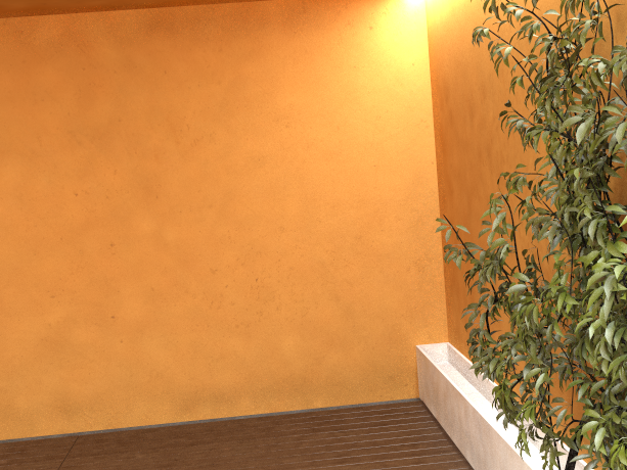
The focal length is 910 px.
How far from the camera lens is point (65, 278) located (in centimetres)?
654

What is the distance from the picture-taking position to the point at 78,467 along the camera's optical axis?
5.79 m

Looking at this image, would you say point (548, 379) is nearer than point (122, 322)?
Yes

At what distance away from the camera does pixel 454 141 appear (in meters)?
6.04

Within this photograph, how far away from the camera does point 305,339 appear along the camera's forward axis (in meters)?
6.71

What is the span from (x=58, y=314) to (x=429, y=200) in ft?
9.25

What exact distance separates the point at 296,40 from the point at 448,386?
269cm

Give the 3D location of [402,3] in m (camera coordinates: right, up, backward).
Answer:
(0.65, 1.68, -6.57)

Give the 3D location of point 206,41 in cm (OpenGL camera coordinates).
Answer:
(-77, 138, -649)

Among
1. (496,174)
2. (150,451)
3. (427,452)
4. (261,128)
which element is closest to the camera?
(496,174)

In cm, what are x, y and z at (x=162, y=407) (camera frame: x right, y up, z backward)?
(-111, -127, -667)

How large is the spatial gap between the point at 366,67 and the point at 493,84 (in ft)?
5.72

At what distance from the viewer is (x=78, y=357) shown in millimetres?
6593

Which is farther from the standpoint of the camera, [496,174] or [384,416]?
[384,416]

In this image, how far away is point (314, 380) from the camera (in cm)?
674

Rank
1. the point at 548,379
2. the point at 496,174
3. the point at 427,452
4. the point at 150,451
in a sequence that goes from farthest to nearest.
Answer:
the point at 150,451, the point at 427,452, the point at 496,174, the point at 548,379

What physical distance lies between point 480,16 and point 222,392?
3.28 m

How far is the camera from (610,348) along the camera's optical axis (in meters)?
2.76

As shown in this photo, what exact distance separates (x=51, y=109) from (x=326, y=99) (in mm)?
1958

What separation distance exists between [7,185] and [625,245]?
198 inches

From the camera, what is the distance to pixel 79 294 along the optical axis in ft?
21.5

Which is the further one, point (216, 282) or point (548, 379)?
point (216, 282)

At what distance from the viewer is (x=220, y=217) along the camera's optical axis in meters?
6.59
